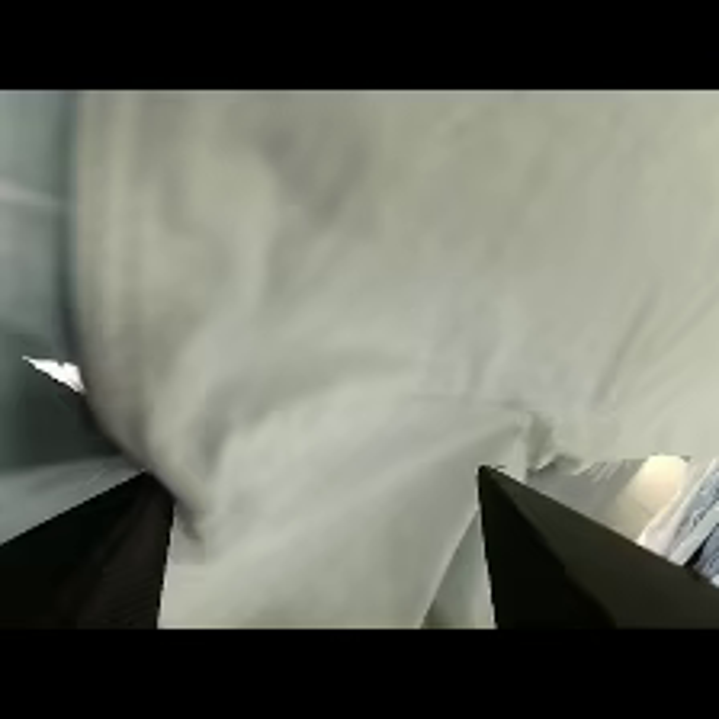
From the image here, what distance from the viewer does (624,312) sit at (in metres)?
0.293

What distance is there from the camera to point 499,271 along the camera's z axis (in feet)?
0.713

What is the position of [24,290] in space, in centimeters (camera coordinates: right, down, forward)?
(-5.3, -1.4, 13.1)

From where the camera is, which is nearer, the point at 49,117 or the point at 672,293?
the point at 49,117

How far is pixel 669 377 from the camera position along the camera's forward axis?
371 millimetres

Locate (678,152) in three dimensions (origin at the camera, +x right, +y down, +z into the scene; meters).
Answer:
(0.108, -0.069, 0.242)

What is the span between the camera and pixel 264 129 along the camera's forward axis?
0.451ft

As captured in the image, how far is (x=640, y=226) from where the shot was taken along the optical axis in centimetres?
25.7

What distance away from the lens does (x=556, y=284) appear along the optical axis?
0.244 meters

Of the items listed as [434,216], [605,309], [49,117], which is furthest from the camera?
[605,309]

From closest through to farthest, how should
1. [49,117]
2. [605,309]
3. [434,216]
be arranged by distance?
[49,117] < [434,216] < [605,309]

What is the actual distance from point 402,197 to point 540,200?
5.6 cm

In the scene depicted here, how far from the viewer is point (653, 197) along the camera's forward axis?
0.251 meters

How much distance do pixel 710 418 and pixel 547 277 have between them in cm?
28.2

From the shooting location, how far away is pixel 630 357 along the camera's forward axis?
0.325 metres

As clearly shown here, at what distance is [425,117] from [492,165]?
0.032 metres

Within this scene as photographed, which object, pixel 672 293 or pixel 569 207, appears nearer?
pixel 569 207

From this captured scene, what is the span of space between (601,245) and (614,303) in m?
0.040

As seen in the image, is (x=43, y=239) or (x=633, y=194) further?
(x=633, y=194)

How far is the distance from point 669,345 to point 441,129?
224 mm

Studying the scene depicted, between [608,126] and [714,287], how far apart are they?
162mm

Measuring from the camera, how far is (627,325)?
30.3 cm

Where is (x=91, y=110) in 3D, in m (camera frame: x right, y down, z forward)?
(-0.038, -0.041, 0.119)
